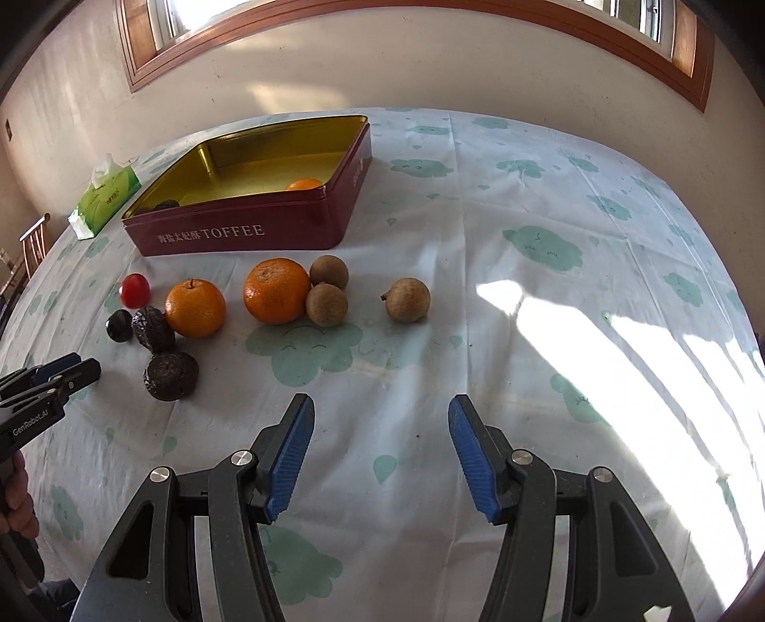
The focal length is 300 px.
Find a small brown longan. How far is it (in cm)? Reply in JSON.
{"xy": [328, 268], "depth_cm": 16.8}
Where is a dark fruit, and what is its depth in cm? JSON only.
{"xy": [171, 374], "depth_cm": 13.6}
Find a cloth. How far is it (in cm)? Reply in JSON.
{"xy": [588, 318], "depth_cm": 16.6}
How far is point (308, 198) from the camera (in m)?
0.175
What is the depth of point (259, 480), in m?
0.067
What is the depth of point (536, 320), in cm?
16.7
